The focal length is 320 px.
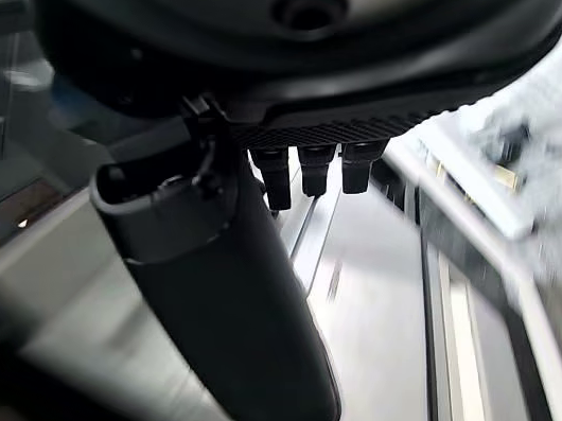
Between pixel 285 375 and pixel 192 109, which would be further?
pixel 285 375

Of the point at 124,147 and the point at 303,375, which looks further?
the point at 303,375

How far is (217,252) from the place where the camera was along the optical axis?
63 mm

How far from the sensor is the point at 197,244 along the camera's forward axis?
6.1 centimetres

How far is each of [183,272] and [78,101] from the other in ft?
0.115

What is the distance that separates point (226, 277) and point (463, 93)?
0.053 metres

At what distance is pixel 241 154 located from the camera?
0.066 metres

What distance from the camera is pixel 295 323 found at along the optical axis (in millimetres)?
77

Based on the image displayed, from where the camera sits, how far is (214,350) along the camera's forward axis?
2.78 inches

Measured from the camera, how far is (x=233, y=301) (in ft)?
0.220

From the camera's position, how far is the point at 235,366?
7.4 cm

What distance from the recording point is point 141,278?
63 millimetres

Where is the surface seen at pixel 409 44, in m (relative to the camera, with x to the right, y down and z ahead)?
(0.018, -0.023, 0.047)

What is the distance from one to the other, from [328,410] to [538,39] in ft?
0.320

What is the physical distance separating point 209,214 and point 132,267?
2.0cm

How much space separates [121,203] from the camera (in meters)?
0.060

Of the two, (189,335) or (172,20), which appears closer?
(172,20)

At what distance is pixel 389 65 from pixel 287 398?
80 millimetres

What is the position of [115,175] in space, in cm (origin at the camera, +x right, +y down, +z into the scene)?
(-3.1, -0.7, 5.9)

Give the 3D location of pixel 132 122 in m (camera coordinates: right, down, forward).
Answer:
(-0.026, -0.015, 0.054)

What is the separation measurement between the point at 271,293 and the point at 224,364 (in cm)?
2.1
